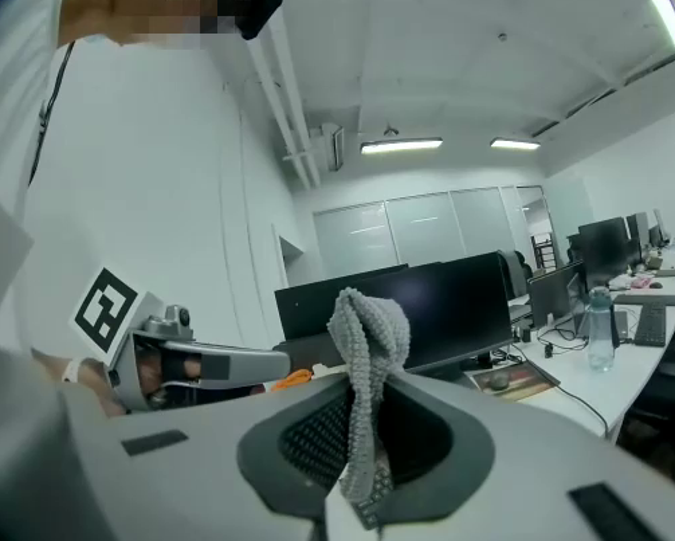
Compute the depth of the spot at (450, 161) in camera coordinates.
3.09 m

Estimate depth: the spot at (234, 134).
1.37 m

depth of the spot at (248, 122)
1.70 m

